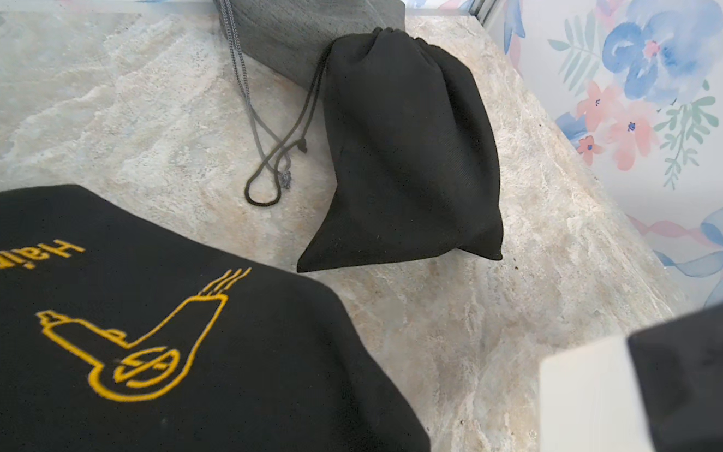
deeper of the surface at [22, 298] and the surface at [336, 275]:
The surface at [336, 275].
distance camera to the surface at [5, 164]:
30 cm.
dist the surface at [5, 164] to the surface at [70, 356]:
21 cm.
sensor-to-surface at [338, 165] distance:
32 cm.
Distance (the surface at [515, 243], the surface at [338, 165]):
24 cm.
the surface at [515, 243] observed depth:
42 cm.
